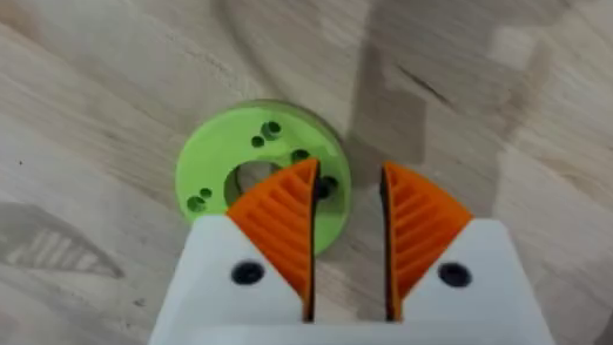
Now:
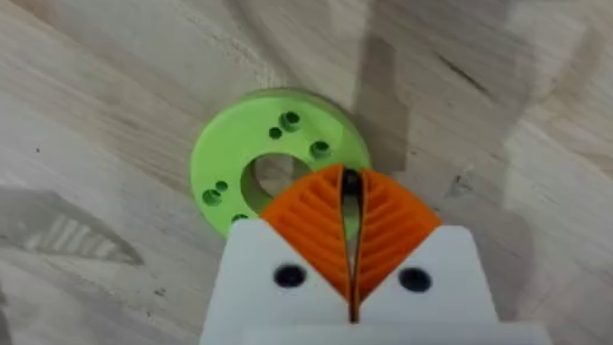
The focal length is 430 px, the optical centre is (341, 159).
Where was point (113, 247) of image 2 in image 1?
[94, 258]
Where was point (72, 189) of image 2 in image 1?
[53, 201]
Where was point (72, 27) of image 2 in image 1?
[56, 44]
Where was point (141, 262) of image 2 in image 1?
[121, 273]
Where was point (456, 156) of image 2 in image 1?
[422, 163]
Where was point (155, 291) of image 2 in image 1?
[134, 302]
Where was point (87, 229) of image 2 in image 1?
[69, 241]
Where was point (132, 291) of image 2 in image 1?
[112, 303]
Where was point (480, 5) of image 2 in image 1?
[438, 21]
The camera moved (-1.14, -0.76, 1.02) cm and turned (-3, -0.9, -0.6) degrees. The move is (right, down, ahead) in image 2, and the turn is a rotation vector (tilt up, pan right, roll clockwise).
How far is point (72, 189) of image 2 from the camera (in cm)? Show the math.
Same point in image 1: (53, 201)
Lens distortion: small
Corrected for the turn = (53, 201) rotated by (3, 0.9, 0.6) degrees = (63, 175)
Parallax in y = 175 - 189 = -14 px
Pixels from centre = 175 - 159 = 16 px
Depth = (focal length · move down - pixels from centre · move ahead) / parallax = (430 · (-0.76) - 16 · 1.02) / (-14) = (-326.8 - 16.32) / (-14) = -343.12 / (-14) = 24.5 cm
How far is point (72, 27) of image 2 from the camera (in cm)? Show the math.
Same point in image 1: (56, 44)
Lens distortion: small
Corrected for the turn = (56, 44) rotated by (3, 0.9, 0.6) degrees = (63, 18)
Parallax in x = 63 - 72 = -9 px, too small to triangulate
Depth ≈ 20.7 cm
